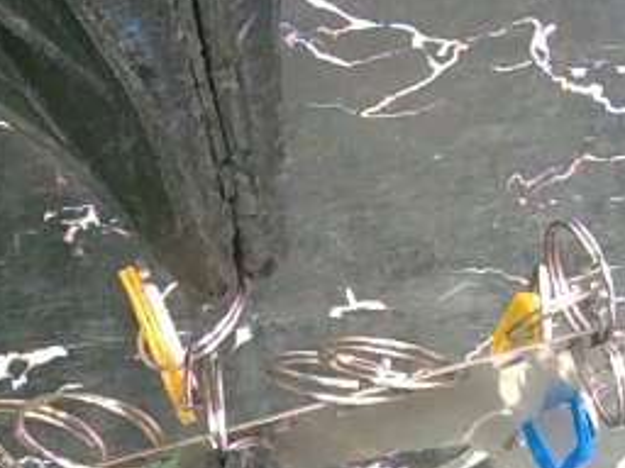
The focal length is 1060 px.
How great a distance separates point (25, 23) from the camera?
0.13 meters

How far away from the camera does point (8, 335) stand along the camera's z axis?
0.31 m

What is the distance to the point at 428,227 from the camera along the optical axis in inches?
12.73

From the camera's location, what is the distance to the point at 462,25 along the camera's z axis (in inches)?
13.76

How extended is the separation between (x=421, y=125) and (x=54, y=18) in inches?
8.55

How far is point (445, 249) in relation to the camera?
0.32 m

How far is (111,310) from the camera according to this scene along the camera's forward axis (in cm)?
31.4

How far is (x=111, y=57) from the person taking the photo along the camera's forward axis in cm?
12.1

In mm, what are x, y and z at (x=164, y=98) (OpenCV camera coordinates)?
(-17, -15, 124)

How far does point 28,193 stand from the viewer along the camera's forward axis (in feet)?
1.08

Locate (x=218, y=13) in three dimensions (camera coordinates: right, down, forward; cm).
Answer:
(-1.1, -2.5, 12.4)

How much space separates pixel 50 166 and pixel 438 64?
0.13 m

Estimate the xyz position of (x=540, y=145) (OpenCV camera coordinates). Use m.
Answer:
(0.070, -0.027, 0.333)

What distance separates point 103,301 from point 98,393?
29 mm

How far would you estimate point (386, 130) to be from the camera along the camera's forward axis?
0.34 metres
